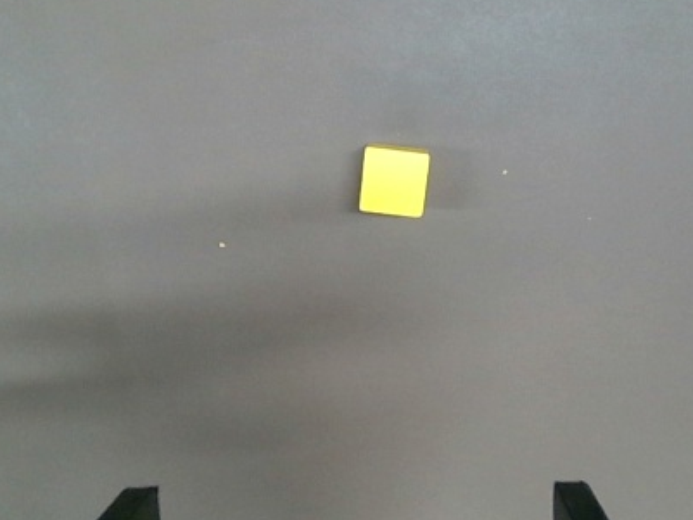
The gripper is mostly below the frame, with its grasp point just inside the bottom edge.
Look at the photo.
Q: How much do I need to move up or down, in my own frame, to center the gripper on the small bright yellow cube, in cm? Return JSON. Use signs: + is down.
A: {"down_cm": -8.1}
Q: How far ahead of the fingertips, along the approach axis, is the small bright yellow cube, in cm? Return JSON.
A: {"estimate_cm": 35.6}
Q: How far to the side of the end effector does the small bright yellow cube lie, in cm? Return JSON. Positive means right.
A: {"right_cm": 0.9}
